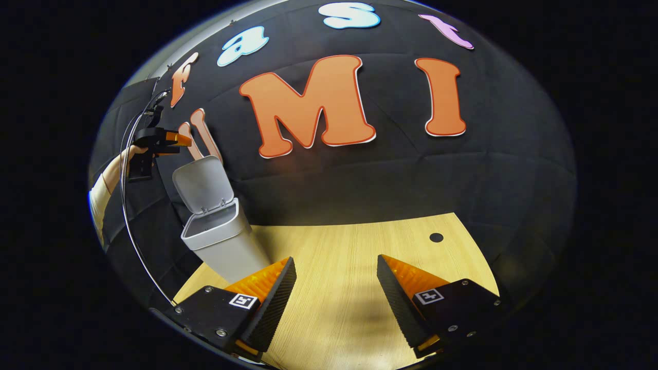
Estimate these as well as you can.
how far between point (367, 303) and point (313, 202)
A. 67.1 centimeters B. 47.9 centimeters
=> B. 47.9 centimeters
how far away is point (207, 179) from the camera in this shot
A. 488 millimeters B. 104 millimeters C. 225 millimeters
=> A. 488 millimeters
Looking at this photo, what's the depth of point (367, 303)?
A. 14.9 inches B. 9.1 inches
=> A. 14.9 inches
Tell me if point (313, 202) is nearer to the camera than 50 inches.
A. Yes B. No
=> A. Yes
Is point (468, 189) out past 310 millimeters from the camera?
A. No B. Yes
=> B. Yes
